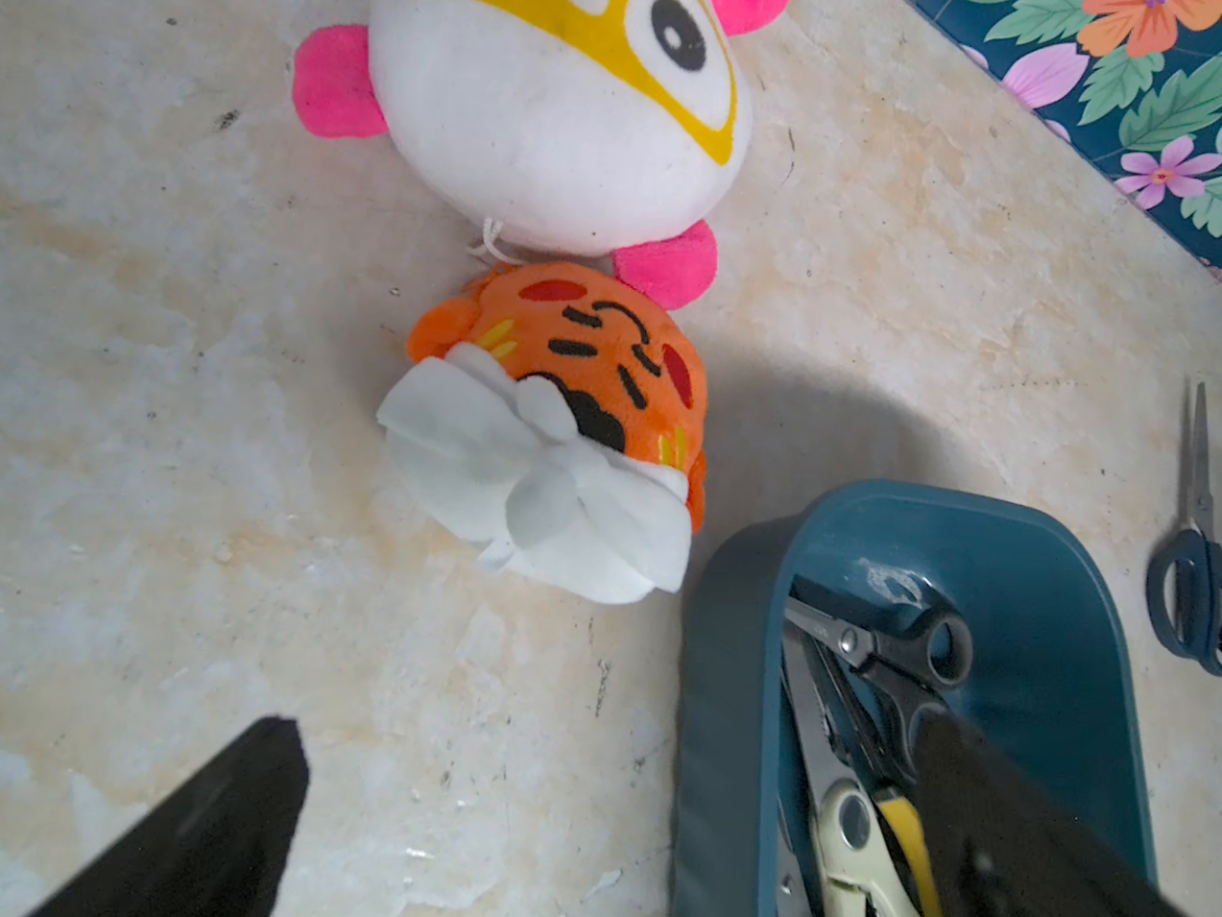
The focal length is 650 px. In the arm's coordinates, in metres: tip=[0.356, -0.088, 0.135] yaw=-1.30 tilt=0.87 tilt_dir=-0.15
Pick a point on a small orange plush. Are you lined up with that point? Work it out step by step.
Small orange plush: at (563, 325)
Where the gripper would land if lowered straight down: (448, 669)
Offset right in the image ≈ 0.013 m
Offset up in the image ≈ 0.088 m
Image right, in the arm's axes = (cos(yaw), sin(yaw)) = (cos(-1.30), sin(-1.30)) = (0.267, -0.964)
Image up, in the arm's axes = (-sin(yaw), cos(yaw)) = (0.964, 0.267)
Move = offset right × image right + offset up × image up = 0.013 × (0.267, -0.964) + 0.088 × (0.964, 0.267) = (0.088, 0.011) m
Goal = tip + move = (0.356, -0.088) + (0.088, 0.011) = (0.444, -0.077) m
Distance to move = √(0.088² + 0.011²) = 0.089 m
Lined up (within 0.02 m)? 0.089 ≥ 0.02, so no
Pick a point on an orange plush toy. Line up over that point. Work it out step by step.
Orange plush toy: at (544, 413)
Where the gripper would land if lowered straight down: (448, 669)
Offset right in the image ≈ 0.004 m
Offset up in the image ≈ 0.060 m
Image right, in the arm's axes = (cos(yaw), sin(yaw)) = (cos(-1.30), sin(-1.30)) = (0.267, -0.964)
Image up, in the arm's axes = (-sin(yaw), cos(yaw)) = (0.964, 0.267)
Move = offset right × image right + offset up × image up = 0.004 × (0.267, -0.964) + 0.060 × (0.964, 0.267) = (0.059, 0.012) m
Goal = tip + move = (0.356, -0.088) + (0.059, 0.012) = (0.415, -0.076) m
Distance to move = √(0.059² + 0.012²) = 0.060 m
Already lined up (within 0.02 m)? 0.060 ≥ 0.02, so no
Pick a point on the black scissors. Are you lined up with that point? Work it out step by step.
Black scissors: at (1210, 597)
Where the gripper would land if lowered straight down: (448, 669)
Offset right in the image ≈ 0.426 m
Offset up in the image ≈ 0.019 m
Image right, in the arm's axes = (cos(yaw), sin(yaw)) = (cos(-1.30), sin(-1.30)) = (0.267, -0.964)
Image up, in the arm's axes = (-sin(yaw), cos(yaw)) = (0.964, 0.267)
Move = offset right × image right + offset up × image up = 0.426 × (0.267, -0.964) + 0.019 × (0.964, 0.267) = (0.132, -0.406) m
Goal = tip + move = (0.356, -0.088) + (0.132, -0.406) = (0.488, -0.494) m
Distance to move = √(0.132² + (-0.406)²) = 0.427 m
Lined up (within 0.02 m)? 0.427 ≥ 0.02, so no
